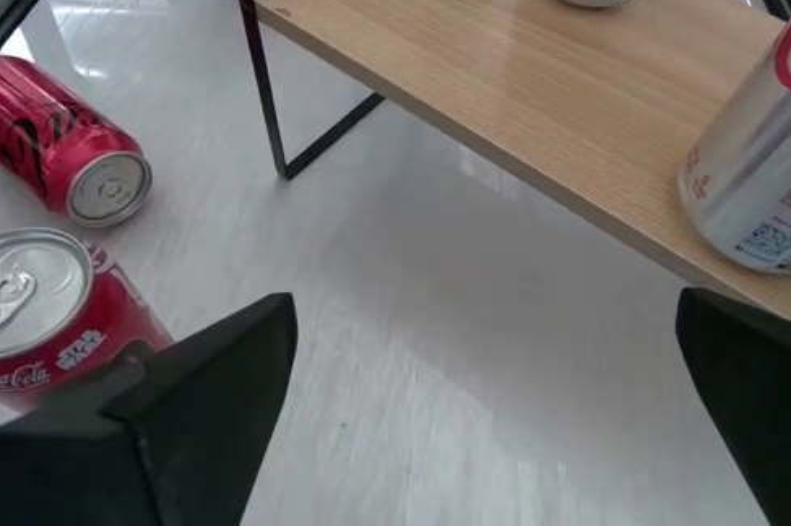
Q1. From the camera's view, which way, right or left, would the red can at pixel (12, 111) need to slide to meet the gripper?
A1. Right.

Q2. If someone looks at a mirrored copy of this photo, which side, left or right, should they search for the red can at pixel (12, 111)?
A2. Right.

